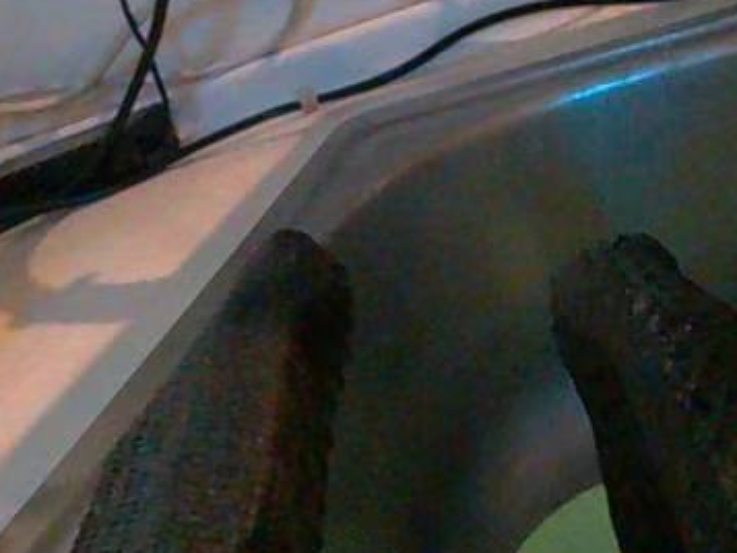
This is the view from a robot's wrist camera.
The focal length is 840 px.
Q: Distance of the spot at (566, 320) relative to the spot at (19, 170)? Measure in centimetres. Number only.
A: 50.1
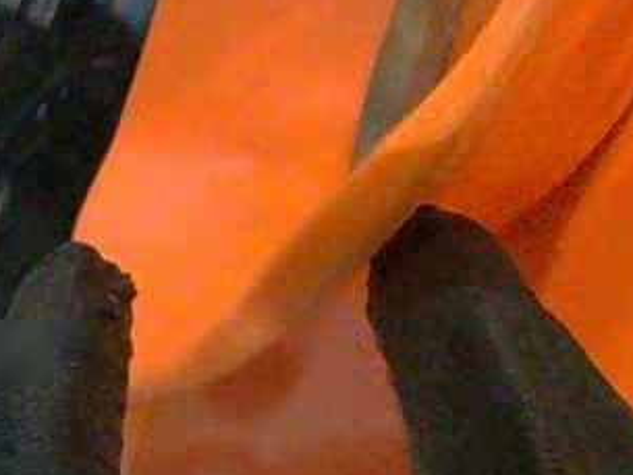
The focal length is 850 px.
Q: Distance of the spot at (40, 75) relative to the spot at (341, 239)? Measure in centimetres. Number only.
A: 42.6
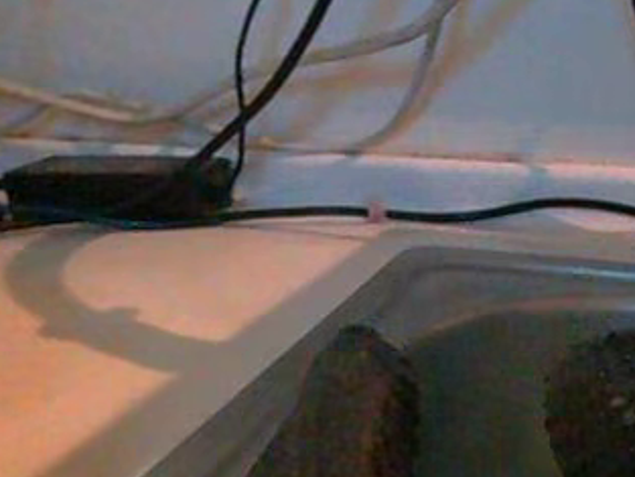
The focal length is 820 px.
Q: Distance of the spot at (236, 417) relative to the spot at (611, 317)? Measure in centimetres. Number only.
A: 19.3
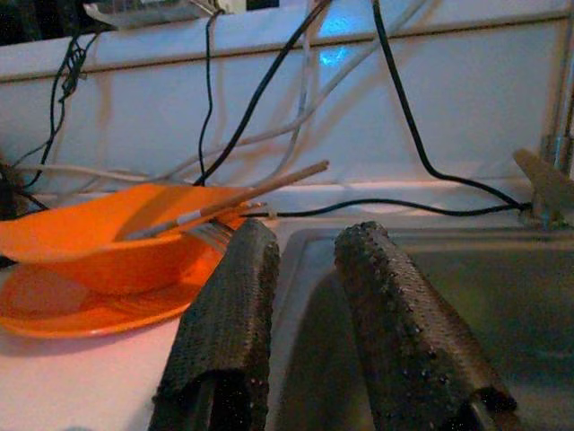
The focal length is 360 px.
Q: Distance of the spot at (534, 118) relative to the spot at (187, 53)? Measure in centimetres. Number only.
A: 38.0
